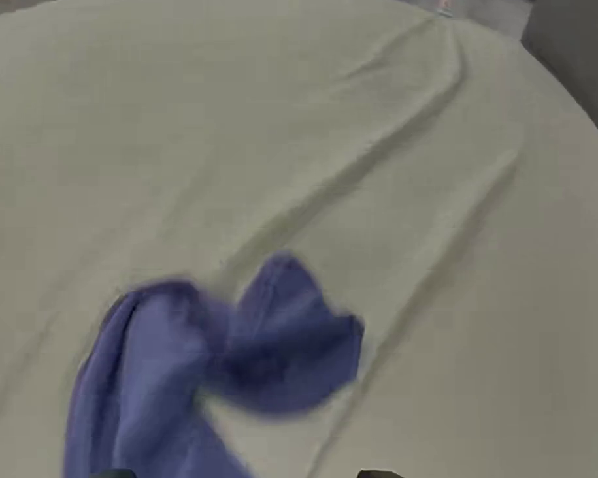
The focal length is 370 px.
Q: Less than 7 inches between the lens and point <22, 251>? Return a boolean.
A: false
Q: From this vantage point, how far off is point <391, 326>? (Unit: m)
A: I'd say 0.258 meters.
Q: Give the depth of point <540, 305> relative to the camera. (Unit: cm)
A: The camera is 29.3 centimeters from point <540, 305>.
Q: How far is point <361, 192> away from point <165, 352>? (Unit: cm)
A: ~21.9 centimeters
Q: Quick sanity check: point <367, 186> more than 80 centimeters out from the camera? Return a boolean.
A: false
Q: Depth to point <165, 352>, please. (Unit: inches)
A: About 8.3 inches.
